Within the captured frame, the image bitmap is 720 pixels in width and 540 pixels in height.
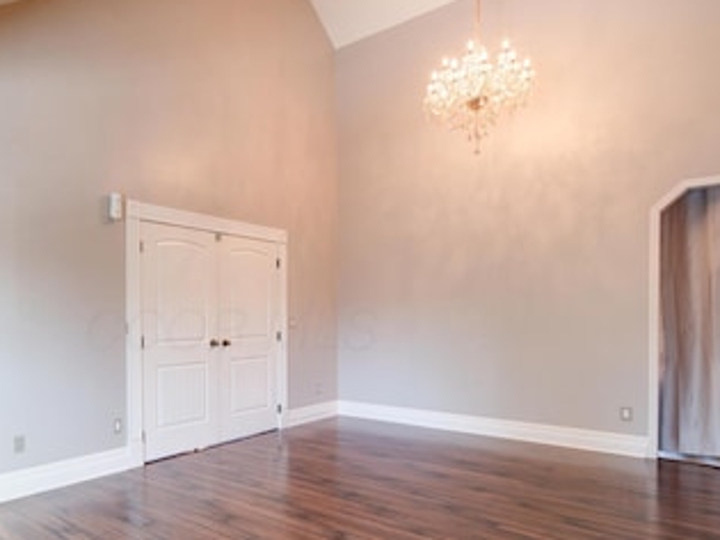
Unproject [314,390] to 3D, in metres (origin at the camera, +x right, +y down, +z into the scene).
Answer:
(-0.61, 1.44, 6.30)

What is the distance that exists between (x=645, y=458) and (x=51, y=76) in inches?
224

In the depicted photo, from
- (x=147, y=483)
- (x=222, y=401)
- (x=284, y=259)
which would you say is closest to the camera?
(x=147, y=483)

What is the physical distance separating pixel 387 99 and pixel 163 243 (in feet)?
11.0

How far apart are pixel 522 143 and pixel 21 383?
501 cm

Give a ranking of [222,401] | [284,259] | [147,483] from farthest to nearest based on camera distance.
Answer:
[284,259]
[222,401]
[147,483]

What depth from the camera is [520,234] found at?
583 centimetres

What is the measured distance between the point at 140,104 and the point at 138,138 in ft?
0.95

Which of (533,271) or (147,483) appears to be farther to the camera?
(533,271)

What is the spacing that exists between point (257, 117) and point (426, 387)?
3435mm

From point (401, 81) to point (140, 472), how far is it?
5.03m

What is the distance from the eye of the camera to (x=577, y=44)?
5.74 meters

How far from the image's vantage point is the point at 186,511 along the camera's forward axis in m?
3.13

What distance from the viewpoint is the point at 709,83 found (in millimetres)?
5251

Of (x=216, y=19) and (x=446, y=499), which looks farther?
(x=216, y=19)

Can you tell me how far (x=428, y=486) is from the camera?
3993 mm

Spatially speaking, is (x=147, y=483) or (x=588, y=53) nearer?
(x=147, y=483)

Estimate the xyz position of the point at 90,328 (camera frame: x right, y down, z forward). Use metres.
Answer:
(-2.09, 0.44, 3.73)

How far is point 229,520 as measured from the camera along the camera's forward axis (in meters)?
3.04

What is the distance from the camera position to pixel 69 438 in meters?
3.51

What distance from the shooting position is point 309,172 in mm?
6495

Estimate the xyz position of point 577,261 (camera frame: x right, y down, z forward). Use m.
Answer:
(1.85, -0.02, 5.59)

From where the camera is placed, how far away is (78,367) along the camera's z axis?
3626 millimetres
